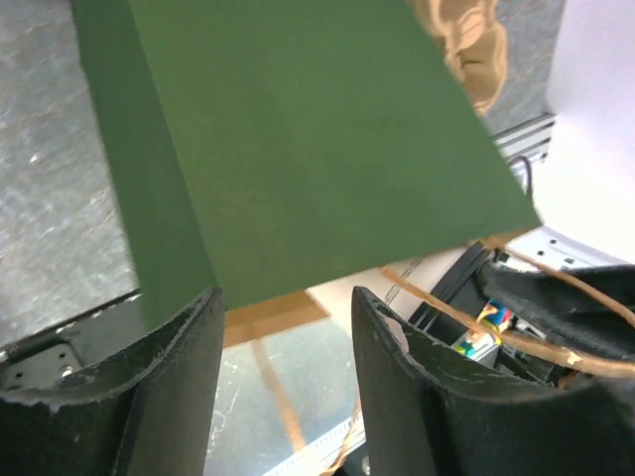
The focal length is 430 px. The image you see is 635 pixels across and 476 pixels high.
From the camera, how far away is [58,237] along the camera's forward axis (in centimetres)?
37.0

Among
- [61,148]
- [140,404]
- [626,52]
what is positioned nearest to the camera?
[140,404]

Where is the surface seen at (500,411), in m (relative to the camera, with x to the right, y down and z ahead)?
(0.019, 0.018, 0.045)

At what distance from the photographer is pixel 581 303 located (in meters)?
0.198

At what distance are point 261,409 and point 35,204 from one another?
449 mm

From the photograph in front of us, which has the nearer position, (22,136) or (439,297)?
(439,297)

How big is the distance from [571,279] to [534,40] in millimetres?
573

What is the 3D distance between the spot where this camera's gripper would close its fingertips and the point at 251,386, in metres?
0.512

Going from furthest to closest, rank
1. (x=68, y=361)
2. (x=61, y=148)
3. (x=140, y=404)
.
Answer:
(x=68, y=361)
(x=61, y=148)
(x=140, y=404)

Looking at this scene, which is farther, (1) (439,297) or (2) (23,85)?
(2) (23,85)

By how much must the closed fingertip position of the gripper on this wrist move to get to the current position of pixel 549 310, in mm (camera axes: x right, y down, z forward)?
(112, 13, 44)

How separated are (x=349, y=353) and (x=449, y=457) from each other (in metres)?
0.690

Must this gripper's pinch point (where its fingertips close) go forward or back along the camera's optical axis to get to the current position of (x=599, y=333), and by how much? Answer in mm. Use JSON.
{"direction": "forward", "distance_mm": 37}

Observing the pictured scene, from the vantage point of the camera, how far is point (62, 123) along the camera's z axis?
0.333 meters

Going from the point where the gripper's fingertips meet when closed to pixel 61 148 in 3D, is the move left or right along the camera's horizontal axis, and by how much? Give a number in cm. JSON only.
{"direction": "left", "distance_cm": 20.2}

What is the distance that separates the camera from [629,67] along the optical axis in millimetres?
652

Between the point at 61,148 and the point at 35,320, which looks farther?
the point at 35,320

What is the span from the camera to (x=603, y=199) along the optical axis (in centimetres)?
76.2

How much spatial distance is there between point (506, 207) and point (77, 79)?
1.061ft

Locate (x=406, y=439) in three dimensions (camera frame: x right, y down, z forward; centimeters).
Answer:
(1.6, 3.6, 7.6)

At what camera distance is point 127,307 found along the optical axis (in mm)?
442

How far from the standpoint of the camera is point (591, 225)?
79.9cm

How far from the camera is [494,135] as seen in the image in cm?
69.6

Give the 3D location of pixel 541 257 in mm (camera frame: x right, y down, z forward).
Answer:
(257, 22, 509)

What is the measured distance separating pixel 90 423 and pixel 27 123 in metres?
0.356

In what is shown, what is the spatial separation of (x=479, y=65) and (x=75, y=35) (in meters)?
0.418

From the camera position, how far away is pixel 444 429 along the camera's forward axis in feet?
0.190
